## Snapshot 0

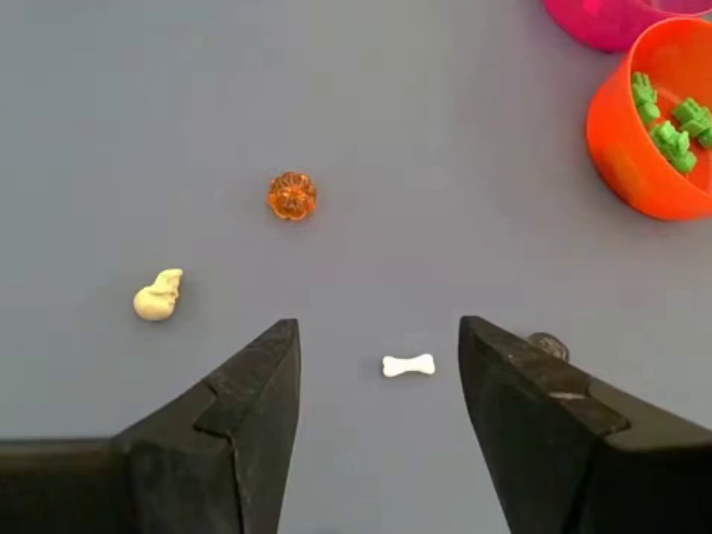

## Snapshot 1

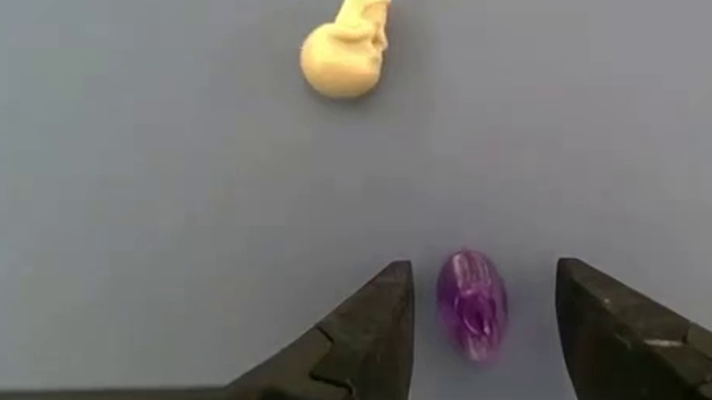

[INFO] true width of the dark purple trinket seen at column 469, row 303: 0.014m
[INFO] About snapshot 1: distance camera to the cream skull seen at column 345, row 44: 0.100m
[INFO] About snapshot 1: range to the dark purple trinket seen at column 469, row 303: 0.106m
